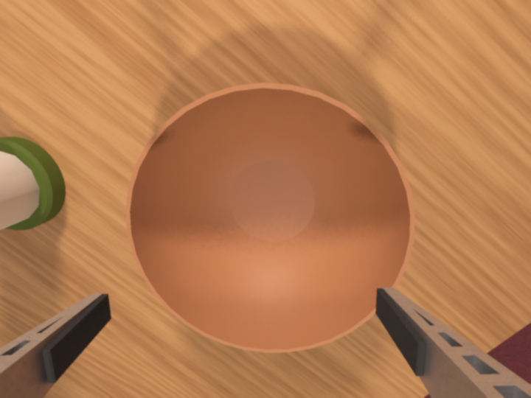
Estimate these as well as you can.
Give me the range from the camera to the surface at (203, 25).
24.4 centimetres.

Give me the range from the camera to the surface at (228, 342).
23.3 centimetres.

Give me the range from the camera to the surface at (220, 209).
28.1 centimetres.

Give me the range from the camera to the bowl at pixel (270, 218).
28.3 centimetres.

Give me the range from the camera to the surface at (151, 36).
24.9 centimetres.

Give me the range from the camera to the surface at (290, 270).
28.2 centimetres.

